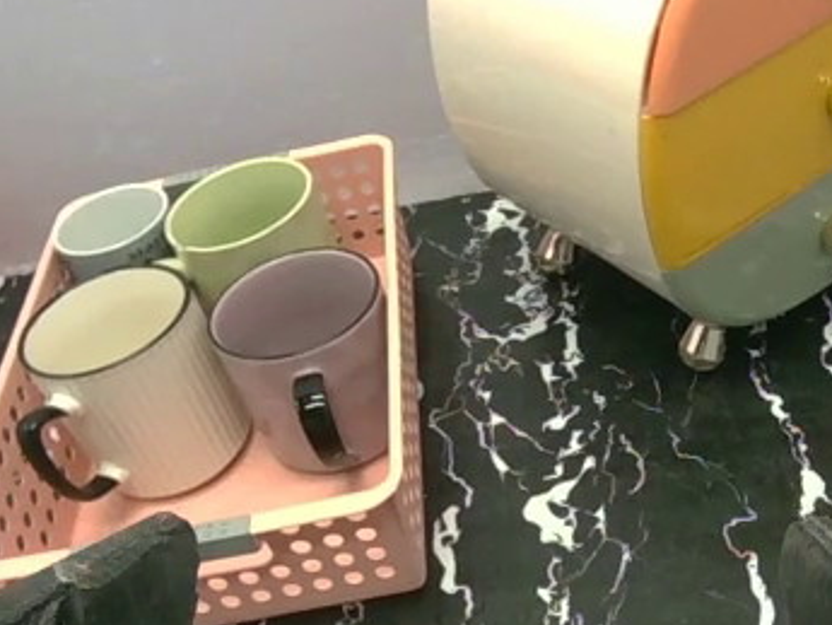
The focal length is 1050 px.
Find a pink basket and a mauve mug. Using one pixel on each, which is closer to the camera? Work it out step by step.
Pink basket: at (312, 536), depth ≈ 45.1 cm
Mauve mug: at (297, 322), depth ≈ 52.7 cm
Compare the depths: 45.1 < 52.7
Closer: pink basket
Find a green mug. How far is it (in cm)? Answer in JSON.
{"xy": [247, 218], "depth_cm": 61.4}
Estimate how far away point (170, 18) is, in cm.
64.5
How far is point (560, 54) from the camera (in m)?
0.452
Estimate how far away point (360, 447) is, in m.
0.538
